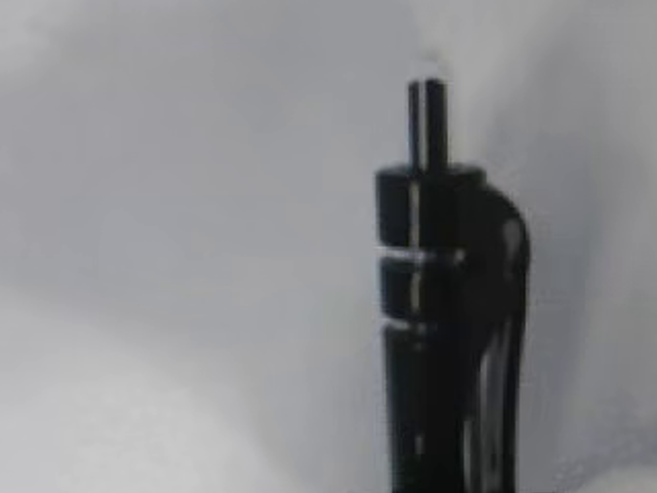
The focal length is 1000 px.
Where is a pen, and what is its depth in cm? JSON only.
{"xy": [450, 233], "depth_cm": 10.2}
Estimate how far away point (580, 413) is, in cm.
13.1
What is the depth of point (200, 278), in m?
0.13
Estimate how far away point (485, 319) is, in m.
0.10
